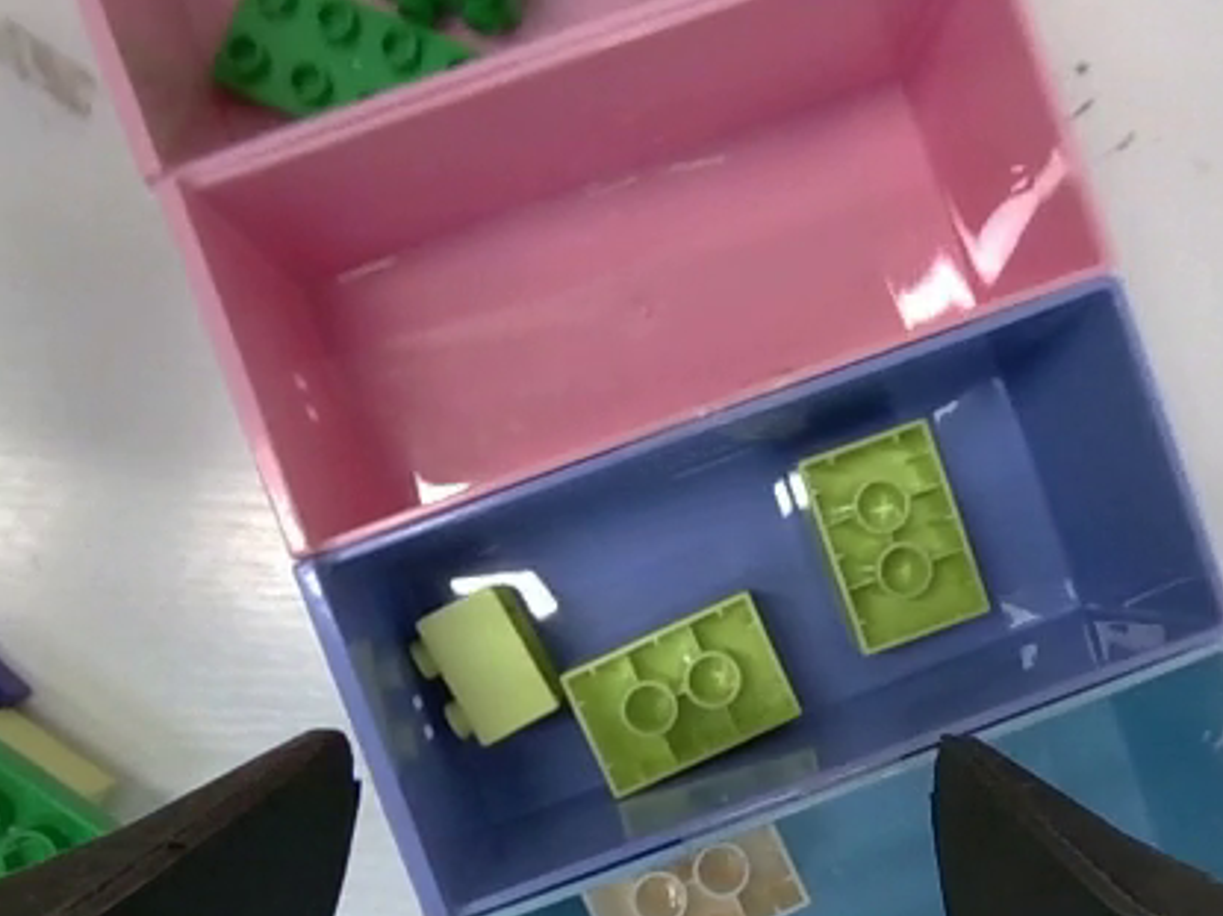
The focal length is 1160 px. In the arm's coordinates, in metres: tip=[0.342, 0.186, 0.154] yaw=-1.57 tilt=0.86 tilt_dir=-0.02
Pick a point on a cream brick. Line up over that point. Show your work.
Cream brick: pixel (702, 899)
Where the gripper would land: (646, 695)
Offset right in the picture ≈ 0.014 m
Offset up in the picture ≈ -0.047 m
Picture right, in the arm's axes = (cos(yaw), sin(yaw)) = (cos(-1.57), sin(-1.57)) = (0.001, -1.000)
Picture up, in the arm's axes = (-sin(yaw), cos(yaw)) = (1.000, 0.001)
Move = offset right × picture right + offset up × picture up = 0.014 × (0.001, -1.000) + (-0.047) × (1.000, 0.001) = (-0.047, -0.014) m
Goal = tip + move = (0.342, 0.186) + (-0.047, -0.014) = (0.295, 0.172) m
Distance to move = √((-0.047)² + (-0.014)²) = 0.049 m
Lined up before the move (within 0.02 m)? 0.049 ≥ 0.02, so no
